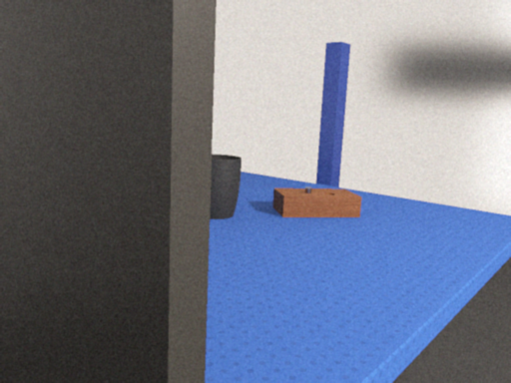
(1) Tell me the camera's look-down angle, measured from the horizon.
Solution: 10 degrees.
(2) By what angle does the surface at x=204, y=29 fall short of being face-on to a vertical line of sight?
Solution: 90 degrees.
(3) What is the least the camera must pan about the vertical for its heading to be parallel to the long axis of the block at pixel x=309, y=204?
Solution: 79 degrees.
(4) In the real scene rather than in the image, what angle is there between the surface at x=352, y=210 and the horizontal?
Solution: 90 degrees.
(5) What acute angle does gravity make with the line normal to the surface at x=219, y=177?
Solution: 88 degrees.
